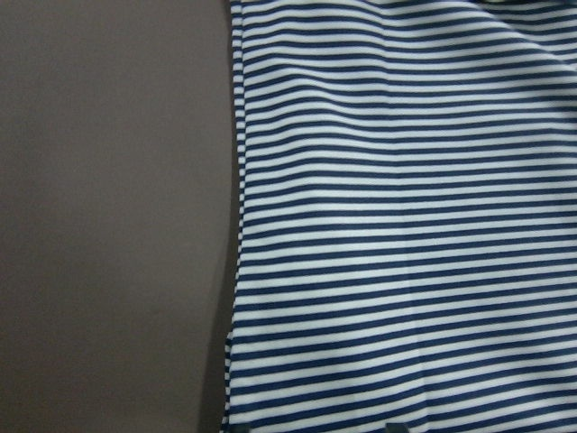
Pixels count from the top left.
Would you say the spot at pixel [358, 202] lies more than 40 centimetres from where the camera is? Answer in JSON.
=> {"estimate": false}
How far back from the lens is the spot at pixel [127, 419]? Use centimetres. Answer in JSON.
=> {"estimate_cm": 17.5}
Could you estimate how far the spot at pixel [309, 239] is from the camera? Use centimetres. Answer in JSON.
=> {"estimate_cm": 18.9}
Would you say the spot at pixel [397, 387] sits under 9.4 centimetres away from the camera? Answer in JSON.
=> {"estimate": false}
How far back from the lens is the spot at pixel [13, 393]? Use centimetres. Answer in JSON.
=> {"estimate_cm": 17.0}
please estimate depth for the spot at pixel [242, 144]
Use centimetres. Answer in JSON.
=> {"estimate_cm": 20.3}
